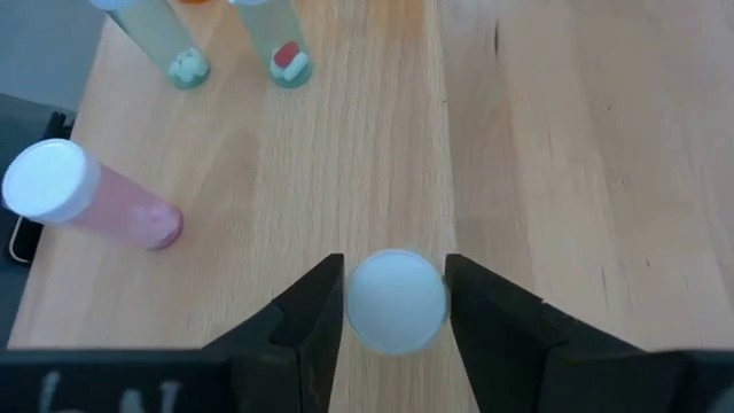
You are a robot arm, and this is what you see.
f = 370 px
Q1. The pink bottle seen at [86, 201]: which way does the white-capped bottle seen at [397, 301] have to move to get there, right or left?
(a) right
(b) left
A1. b

Q2. Considering only up and down in the image, which one takes the gripper away from the pink bottle seen at [86, 201]?
(a) up
(b) down
A2. b

Q3. Compared to the white-capped bottle seen at [397, 301], which way vertically is the pink bottle seen at [86, 201] in the image, down or up?
(a) up
(b) down
A3. a

